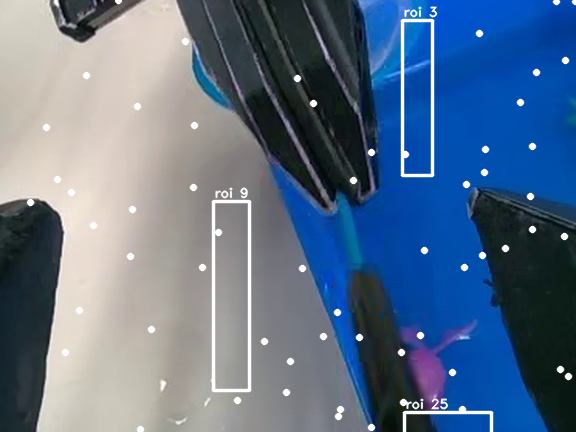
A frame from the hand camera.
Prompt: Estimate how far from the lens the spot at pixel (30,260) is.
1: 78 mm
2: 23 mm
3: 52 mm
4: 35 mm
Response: 1

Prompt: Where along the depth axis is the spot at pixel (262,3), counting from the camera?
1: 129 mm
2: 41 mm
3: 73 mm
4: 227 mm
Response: 1

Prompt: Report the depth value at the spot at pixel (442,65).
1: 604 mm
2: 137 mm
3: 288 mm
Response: 3

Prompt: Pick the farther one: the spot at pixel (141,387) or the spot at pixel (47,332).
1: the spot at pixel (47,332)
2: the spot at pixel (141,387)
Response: 2

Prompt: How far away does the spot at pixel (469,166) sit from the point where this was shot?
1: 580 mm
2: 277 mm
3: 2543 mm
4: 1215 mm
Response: 2

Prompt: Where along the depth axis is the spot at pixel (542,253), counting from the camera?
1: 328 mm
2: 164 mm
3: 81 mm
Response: 3

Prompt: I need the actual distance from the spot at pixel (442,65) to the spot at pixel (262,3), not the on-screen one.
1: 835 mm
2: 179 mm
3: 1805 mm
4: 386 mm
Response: 2

